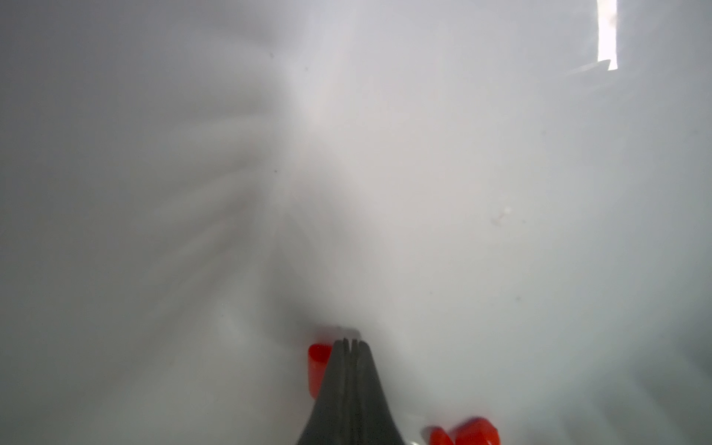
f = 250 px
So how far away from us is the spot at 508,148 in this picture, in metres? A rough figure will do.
roughly 0.06 metres

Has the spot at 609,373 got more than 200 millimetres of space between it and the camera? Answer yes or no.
no

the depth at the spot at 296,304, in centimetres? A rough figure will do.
roughly 10 centimetres

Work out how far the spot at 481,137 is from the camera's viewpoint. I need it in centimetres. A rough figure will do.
roughly 6 centimetres

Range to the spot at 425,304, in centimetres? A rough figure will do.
roughly 9 centimetres

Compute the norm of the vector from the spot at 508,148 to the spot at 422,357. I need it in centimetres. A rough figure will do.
roughly 8 centimetres

